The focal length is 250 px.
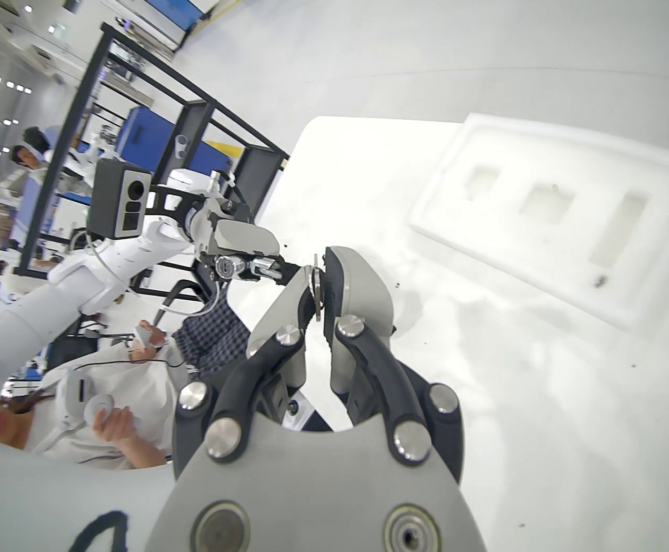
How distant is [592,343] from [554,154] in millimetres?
247

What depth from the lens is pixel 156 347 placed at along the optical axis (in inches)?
31.68

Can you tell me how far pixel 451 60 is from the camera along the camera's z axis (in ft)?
3.714

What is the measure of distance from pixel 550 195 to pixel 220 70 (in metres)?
3.885

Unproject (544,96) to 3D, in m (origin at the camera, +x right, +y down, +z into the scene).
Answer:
(0.795, -0.674, 0.877)

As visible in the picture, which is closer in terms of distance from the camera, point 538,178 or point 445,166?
point 538,178

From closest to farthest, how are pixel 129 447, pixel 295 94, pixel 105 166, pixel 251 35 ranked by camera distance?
pixel 105 166
pixel 129 447
pixel 295 94
pixel 251 35

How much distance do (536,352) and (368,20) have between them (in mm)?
2158

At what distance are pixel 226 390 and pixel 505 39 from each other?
1.615 metres

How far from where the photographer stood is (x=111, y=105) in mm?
3532

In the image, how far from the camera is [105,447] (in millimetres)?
608

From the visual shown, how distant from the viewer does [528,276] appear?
0.319 meters

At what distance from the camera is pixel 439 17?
121.4cm

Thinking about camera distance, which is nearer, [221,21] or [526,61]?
[526,61]

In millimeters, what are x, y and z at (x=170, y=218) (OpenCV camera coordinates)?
(-217, -74, 318)

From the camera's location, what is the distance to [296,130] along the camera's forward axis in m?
1.718

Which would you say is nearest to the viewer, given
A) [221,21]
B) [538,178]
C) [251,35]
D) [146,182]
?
[146,182]

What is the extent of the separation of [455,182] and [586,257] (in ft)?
0.651

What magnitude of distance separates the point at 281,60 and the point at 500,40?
5.999 feet

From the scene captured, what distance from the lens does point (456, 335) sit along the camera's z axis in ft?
1.266

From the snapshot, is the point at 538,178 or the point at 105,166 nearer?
the point at 105,166

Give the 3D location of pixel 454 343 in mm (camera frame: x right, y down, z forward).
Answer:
(180, 103, 385)

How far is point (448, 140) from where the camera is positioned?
0.445m
